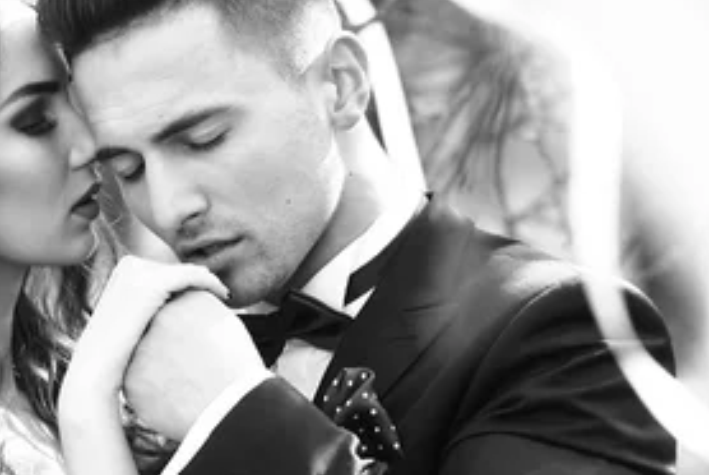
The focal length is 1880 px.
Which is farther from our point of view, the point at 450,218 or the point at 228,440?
the point at 450,218

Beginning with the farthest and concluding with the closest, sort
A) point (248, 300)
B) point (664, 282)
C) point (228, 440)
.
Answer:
point (664, 282) → point (248, 300) → point (228, 440)

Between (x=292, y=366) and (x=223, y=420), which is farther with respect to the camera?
(x=292, y=366)

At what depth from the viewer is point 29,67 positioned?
2984 millimetres

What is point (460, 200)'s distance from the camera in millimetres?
4941

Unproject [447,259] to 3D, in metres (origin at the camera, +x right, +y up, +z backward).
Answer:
(0.12, -0.03, -2.52)

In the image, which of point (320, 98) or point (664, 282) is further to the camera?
point (664, 282)

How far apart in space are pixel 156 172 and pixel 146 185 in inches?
2.0

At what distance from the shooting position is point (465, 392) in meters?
2.38

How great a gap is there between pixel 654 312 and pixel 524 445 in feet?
1.00

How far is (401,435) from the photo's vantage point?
2383 mm

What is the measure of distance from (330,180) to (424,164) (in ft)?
7.60

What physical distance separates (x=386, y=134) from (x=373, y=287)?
1055mm

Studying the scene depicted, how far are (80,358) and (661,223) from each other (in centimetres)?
253

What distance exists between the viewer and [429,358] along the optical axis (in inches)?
95.0

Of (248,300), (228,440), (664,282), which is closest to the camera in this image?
(228,440)

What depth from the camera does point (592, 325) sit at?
239 cm

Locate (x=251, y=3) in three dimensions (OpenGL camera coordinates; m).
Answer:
(-0.14, 0.32, -2.61)

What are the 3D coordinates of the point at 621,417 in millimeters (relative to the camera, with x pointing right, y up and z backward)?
(325, -220, -2330)

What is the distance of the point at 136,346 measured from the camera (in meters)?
2.41

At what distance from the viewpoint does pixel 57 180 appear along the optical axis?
9.73ft

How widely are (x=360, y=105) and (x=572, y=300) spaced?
47cm

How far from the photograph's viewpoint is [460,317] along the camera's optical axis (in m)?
2.42
